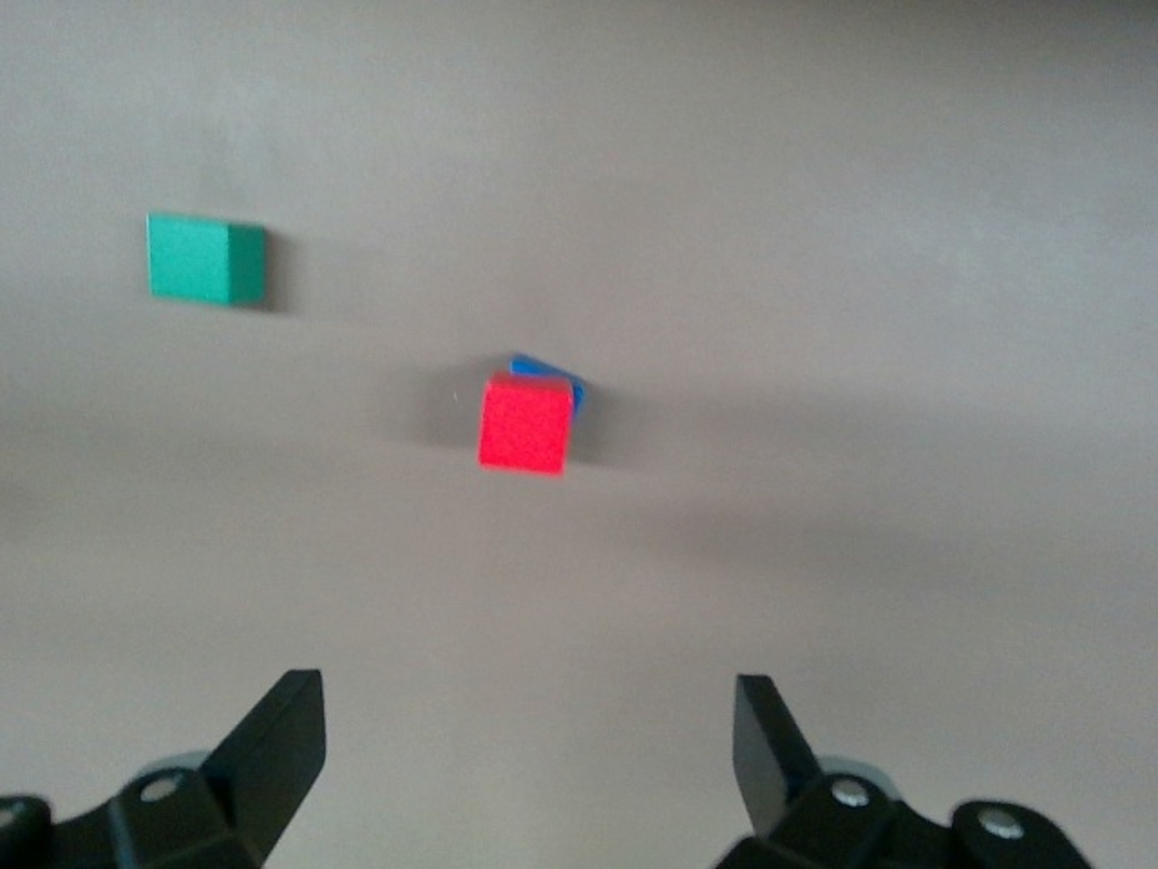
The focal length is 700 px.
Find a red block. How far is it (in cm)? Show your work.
Position in the image: (525, 429)
Opposite edges: (482, 418), (569, 427)
Span in pixels = √((569 - 482)² + (427 - 418)²) = 87 px
Real span ≈ 5.1 cm
Depth = focal length · real span / span in pixels = 700 · 5.1 / 87 = 41.0 cm
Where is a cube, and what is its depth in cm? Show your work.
Position in the image: (203, 261)
Opposite edges: (199, 301), (210, 219)
Span in pixels = √((210 - 199)² + (301 - 219)²) = 83 px
Real span ≈ 4.9 cm
Depth = focal length · real span / span in pixels = 700 · 4.9 / 83 = 41.3 cm
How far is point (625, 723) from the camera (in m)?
0.562
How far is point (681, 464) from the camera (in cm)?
50.8
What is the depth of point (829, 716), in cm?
56.4
